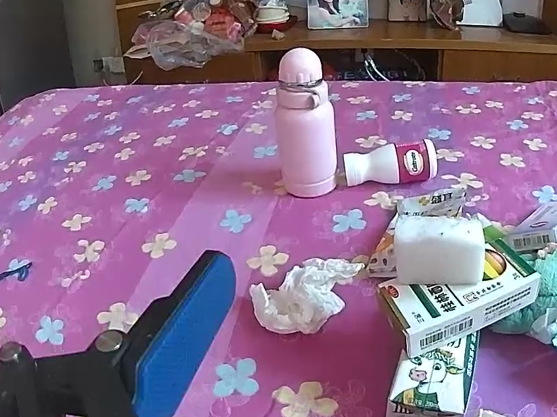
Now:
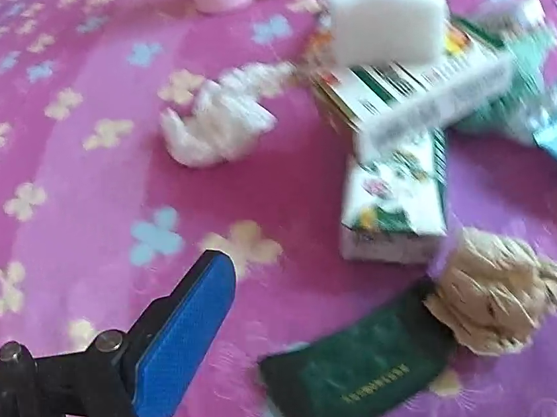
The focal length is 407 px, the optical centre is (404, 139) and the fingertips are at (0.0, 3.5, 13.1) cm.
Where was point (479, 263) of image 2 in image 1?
out of view
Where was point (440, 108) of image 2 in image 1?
[475, 321]
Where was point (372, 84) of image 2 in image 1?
[423, 300]
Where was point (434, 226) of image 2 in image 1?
[457, 407]
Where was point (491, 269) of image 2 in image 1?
out of view
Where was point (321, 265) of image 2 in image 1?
out of view
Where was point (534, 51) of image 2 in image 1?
out of view
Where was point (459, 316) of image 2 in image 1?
out of view
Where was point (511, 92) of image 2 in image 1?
[537, 303]
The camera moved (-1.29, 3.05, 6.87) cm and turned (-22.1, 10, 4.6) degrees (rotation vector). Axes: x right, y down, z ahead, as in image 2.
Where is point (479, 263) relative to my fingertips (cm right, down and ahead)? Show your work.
In image 1: out of view, so can't triangulate
Estimated depth ≈ 16.5 cm
Right of the camera ≈ 3.2 cm
Down from the camera ≈ 5.3 cm
From the fingertips = (right, down, depth) - fingertips = (3.2, 5.3, 16.5) - (0.0, 3.5, 13.1) = (3.2, 1.8, 3.4) cm
If I closed now, would that point be between the fingertips? no
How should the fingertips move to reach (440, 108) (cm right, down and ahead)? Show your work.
In image 1: (475, 321)
Lens distortion: too large to triangulate
Estimated depth ≈ 21.2 cm
Right of the camera = (x - centre x) · depth / focal length = (440 - 404) · 21.2 / 407 = 1.9 cm
Down from the camera = (y - centre y) · depth / focal length = (108 - 139) · 21.2 / 407 = -1.6 cm
From the fingertips = (right, down, depth) - fingertips = (1.9, -1.6, 21.2) - (0.0, 3.5, 13.1) = (1.9, -5.1, 8.1) cm
If I closed now, would that point be between the fingertips? no
